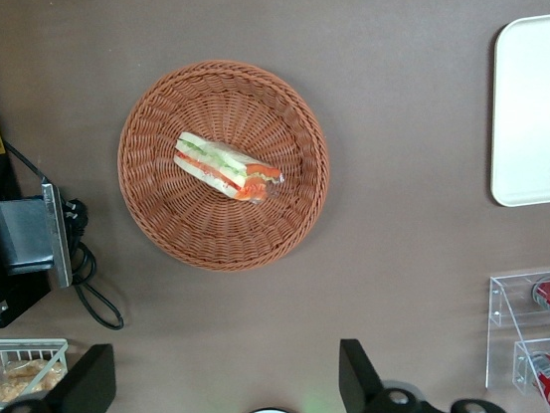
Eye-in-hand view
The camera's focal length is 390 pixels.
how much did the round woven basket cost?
i can't tell its price from a photo.
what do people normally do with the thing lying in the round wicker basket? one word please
eat
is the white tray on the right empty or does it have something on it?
the part of it in view is empty.
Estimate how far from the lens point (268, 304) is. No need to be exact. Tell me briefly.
Roughly 0.64 m.
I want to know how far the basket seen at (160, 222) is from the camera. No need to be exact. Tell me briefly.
Approximately 0.58 m.
